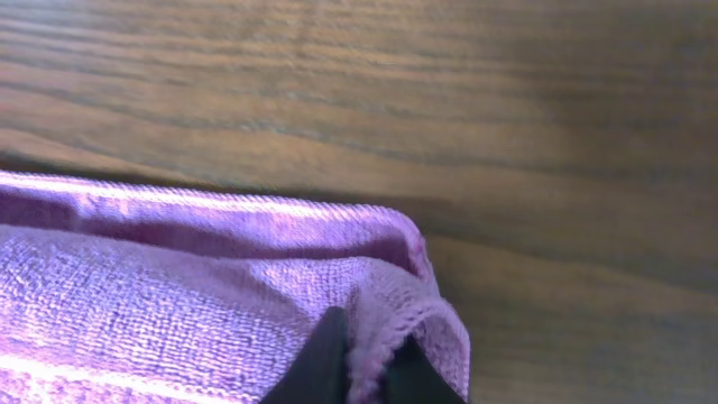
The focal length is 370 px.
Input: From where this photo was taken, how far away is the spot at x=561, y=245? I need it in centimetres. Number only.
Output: 12
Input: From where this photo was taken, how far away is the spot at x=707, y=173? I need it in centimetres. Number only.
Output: 12
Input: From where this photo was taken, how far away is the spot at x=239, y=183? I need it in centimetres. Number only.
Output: 14
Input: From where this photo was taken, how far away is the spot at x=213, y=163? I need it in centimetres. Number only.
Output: 14
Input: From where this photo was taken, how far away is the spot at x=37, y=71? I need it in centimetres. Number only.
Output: 16
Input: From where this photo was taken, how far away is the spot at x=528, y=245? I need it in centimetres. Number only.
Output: 12
